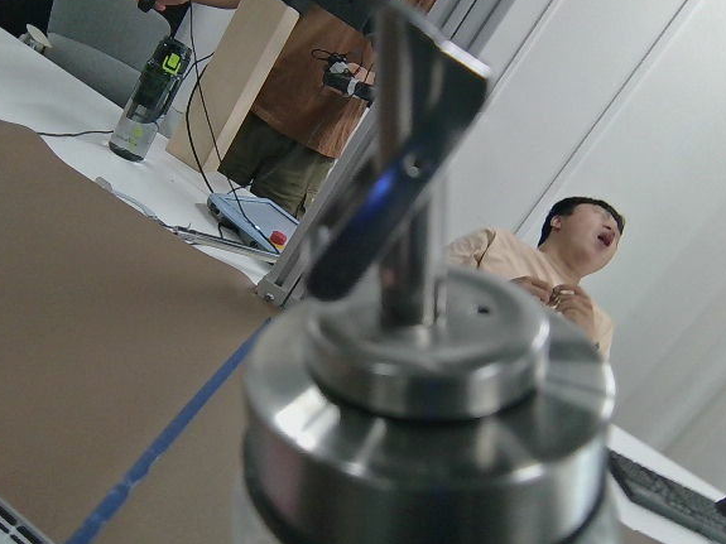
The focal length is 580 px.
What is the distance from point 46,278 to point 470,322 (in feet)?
1.375

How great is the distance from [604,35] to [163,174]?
1.924 metres

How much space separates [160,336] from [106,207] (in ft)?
0.724

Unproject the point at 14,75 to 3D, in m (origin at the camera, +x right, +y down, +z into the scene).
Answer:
(-0.691, -0.391, 1.134)

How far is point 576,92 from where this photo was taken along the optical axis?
2356mm

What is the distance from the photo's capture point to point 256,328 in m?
0.575

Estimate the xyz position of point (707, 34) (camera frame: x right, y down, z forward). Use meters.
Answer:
(1.327, -0.915, 2.254)

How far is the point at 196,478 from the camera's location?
368mm

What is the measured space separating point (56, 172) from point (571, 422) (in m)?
0.641

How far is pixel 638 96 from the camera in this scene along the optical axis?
2334mm

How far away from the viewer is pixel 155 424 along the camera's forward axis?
0.387 meters

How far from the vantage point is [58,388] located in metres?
0.366

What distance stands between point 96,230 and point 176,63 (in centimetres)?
57.3

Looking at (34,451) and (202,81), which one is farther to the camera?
(202,81)

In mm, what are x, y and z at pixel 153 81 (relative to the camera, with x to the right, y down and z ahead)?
(-375, -342, 1032)

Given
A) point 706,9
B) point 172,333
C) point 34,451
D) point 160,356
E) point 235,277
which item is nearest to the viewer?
point 34,451

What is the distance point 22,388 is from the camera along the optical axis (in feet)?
1.145

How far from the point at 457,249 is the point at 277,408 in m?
1.440

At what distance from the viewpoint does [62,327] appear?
1.367 feet

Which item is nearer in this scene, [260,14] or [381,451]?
[381,451]

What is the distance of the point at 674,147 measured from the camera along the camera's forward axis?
2.359 meters

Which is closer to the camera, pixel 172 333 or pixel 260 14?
pixel 172 333

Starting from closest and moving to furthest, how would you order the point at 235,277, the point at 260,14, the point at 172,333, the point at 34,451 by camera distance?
the point at 34,451, the point at 172,333, the point at 235,277, the point at 260,14
